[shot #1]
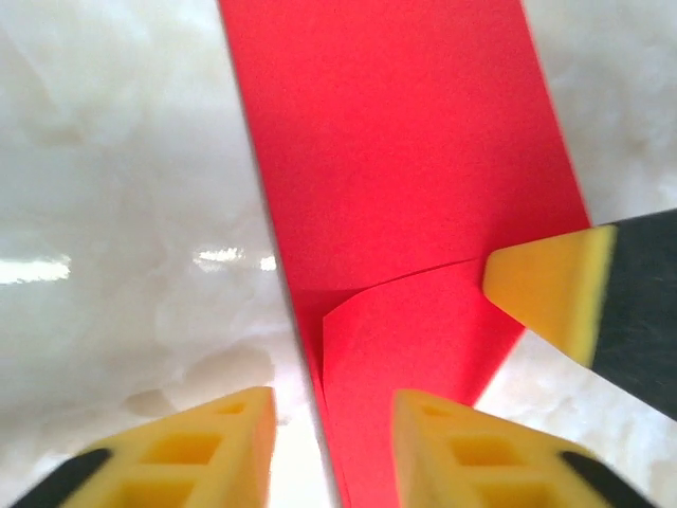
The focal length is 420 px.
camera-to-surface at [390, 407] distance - 5 inches.
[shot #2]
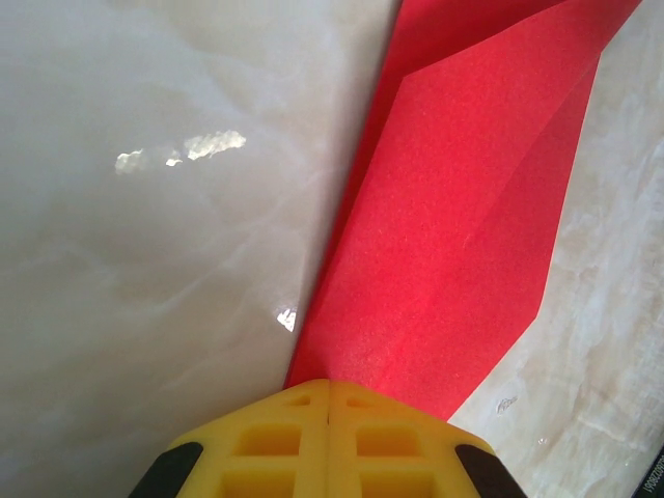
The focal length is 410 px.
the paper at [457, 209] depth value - 4 inches.
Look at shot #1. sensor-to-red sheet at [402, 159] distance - 5 inches.
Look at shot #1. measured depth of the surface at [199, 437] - 3 inches.
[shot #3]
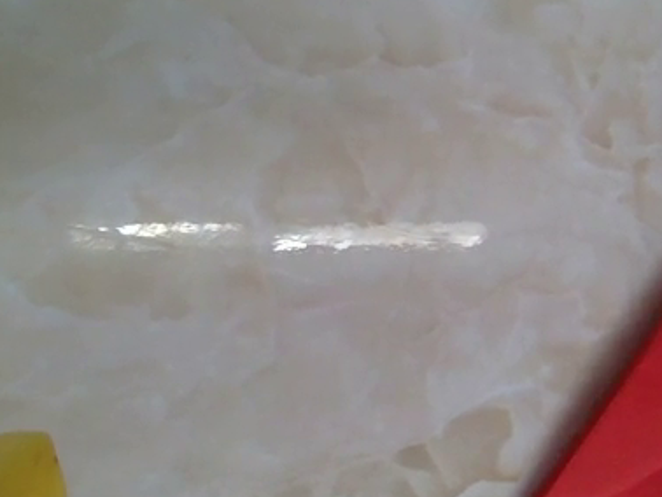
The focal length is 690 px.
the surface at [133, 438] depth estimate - 7 inches.
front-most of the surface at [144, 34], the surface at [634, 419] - The surface at [144, 34].
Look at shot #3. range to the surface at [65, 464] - 6 inches.
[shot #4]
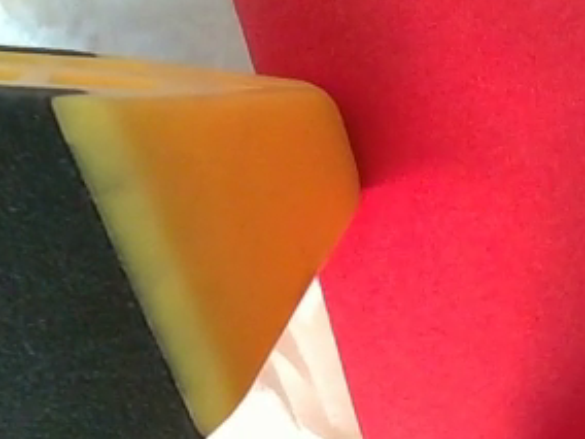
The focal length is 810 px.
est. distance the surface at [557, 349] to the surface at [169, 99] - 2 inches.
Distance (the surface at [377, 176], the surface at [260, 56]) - 1 inch.
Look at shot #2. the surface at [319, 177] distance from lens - 3 inches.
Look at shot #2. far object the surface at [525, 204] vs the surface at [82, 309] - The surface at [525, 204].
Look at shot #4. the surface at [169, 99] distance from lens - 3 inches.
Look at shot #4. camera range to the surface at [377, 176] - 4 inches.
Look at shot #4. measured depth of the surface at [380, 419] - 4 inches.
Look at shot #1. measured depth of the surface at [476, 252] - 6 inches.
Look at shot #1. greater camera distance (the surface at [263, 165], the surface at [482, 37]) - The surface at [482, 37].
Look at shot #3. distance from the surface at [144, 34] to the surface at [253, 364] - 3 inches.
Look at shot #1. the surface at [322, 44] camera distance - 5 inches.
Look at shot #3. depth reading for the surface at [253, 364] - 7 inches.
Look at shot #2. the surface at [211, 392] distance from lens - 3 inches.
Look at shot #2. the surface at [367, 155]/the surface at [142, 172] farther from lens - The surface at [367, 155].
